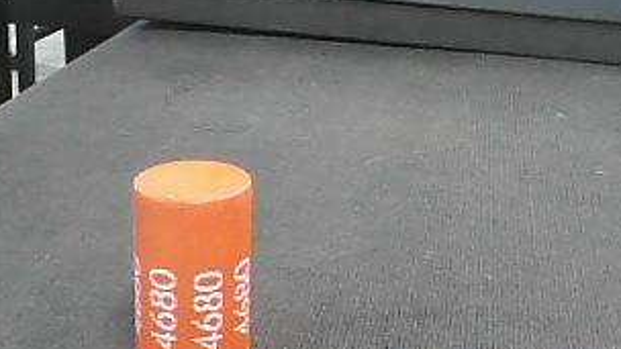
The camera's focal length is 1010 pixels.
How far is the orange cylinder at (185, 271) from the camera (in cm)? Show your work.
Physical span ≈ 4.3 cm
Endpoints: (135, 271), (250, 271)
Span in pixels = 250 - 135 = 115 px
Distance = focal length · physical span / span in pixels = 1010 · 4.3 / 115 = 37.8 cm
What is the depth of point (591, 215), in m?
0.587
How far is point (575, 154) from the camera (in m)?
0.681
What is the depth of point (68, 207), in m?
0.547
